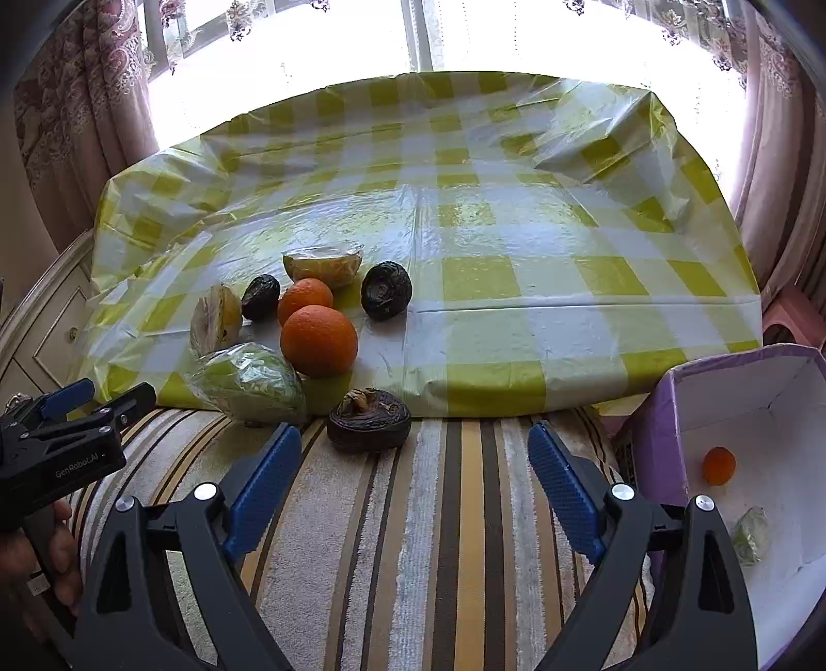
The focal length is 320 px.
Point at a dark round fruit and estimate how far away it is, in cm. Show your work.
Position in the image: (385, 287)
Edges: (361, 302), (409, 278)
Apparent size = sqrt((409 - 361)**2 + (302 - 278)**2) = 54 px
Real size ~ 3.6 cm
Depth = focal length * real size / apparent size = 320 * 3.6 / 54 = 21.3 cm
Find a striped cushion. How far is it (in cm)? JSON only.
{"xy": [423, 555], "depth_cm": 10.3}
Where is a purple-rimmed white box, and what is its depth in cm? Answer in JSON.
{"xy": [678, 422], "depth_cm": 12.4}
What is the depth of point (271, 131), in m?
0.525
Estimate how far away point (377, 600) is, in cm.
8.7
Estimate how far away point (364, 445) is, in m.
0.141
